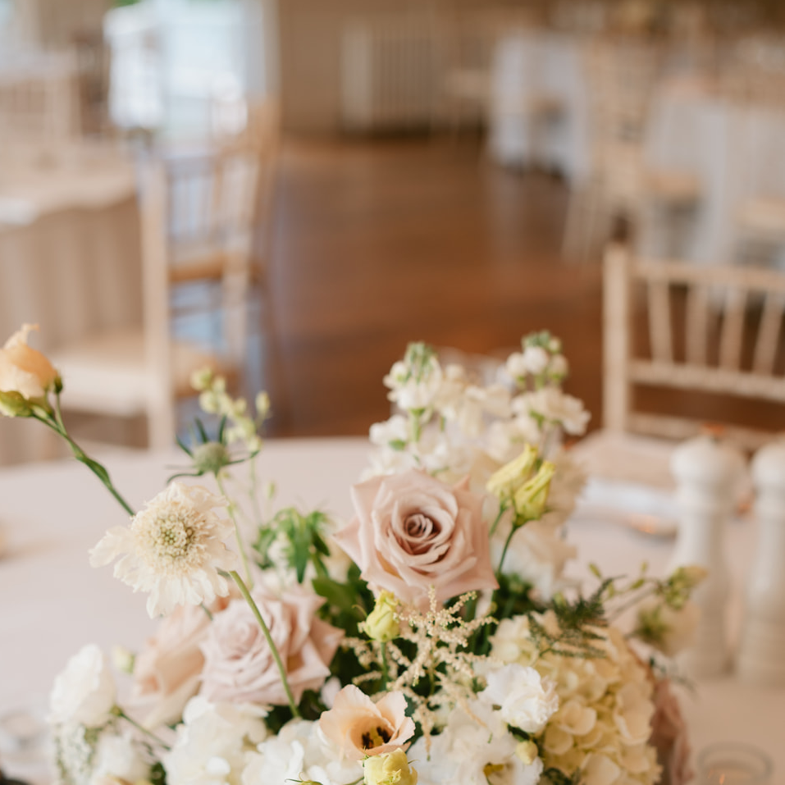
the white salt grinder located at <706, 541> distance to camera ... 50 inches
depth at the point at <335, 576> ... 42 inches
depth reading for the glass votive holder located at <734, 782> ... 45 inches
